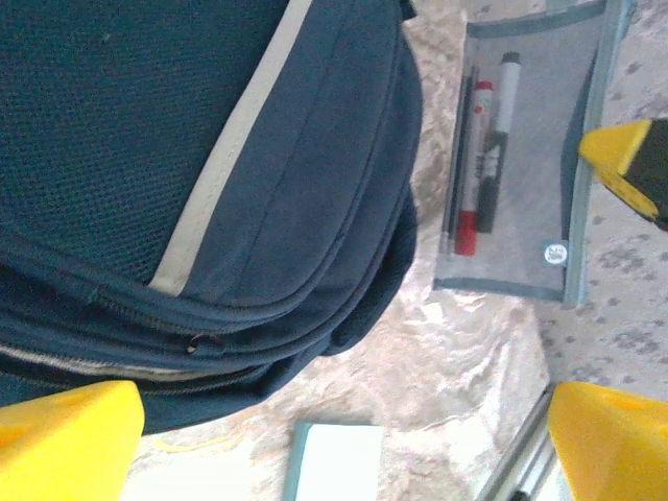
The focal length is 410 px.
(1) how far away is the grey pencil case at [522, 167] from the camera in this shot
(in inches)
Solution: 10.9 in.
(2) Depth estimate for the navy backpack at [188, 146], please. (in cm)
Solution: 14.2 cm.
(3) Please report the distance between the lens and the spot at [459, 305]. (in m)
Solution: 0.446 m.
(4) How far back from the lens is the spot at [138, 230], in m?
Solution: 0.127 m.
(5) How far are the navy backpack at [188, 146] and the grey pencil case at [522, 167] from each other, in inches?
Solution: 8.9 in.
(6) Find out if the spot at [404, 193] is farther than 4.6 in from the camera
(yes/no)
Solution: Yes.
